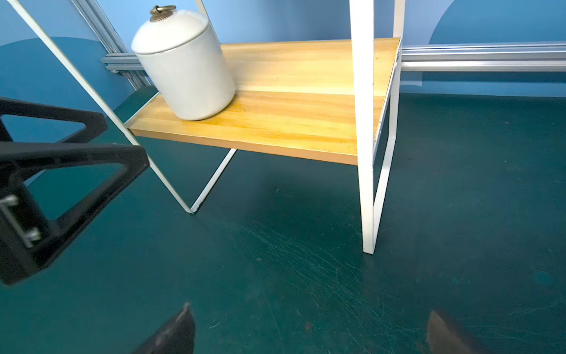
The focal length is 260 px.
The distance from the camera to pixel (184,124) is 310mm.
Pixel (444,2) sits 391mm from the camera.
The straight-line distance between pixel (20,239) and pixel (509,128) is 581mm.
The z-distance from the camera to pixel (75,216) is 167mm.
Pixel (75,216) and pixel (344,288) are 264mm apart.
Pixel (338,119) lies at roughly 251mm from the camera.
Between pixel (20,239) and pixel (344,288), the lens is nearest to pixel (20,239).
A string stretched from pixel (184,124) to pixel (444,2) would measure 432mm.
